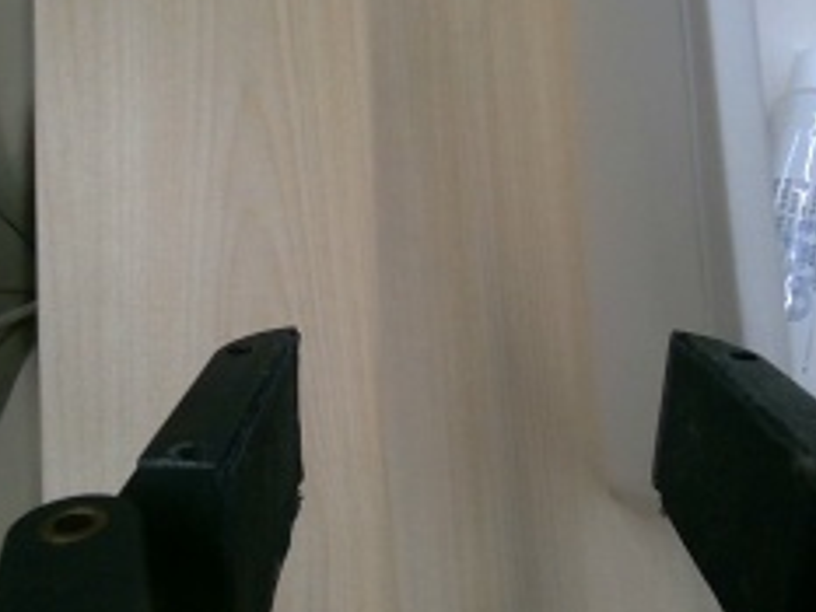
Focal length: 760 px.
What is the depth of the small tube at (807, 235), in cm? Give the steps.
Physical size ~ 10.6 cm
Endpoints: (807, 54), (807, 361)
Apparent size = 361 - 54 = 307 px
Depth = focal length * physical size / apparent size = 760 * 10.6 / 307 = 26.2 cm
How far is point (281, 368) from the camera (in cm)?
9.2
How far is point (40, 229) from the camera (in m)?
0.238
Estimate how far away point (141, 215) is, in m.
0.241
